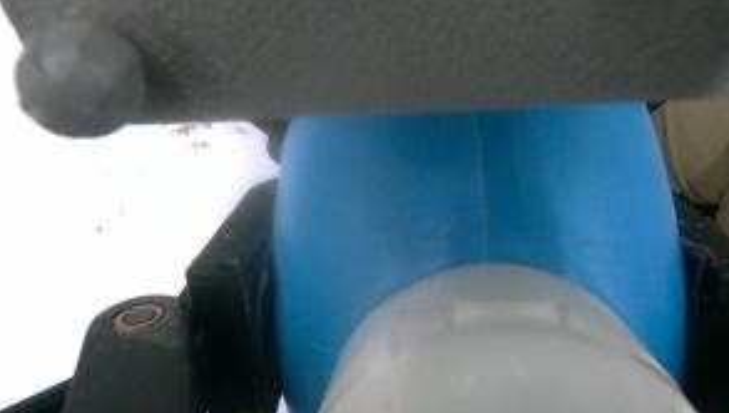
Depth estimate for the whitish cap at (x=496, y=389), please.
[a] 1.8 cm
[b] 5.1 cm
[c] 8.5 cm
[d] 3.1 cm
b
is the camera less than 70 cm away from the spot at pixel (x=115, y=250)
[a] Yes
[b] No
a
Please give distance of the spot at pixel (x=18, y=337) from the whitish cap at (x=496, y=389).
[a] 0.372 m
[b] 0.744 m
a
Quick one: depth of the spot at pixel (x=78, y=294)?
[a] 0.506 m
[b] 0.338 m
b
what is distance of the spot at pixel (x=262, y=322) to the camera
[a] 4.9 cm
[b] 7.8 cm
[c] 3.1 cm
b
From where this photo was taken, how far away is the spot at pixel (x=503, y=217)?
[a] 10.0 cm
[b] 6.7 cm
b
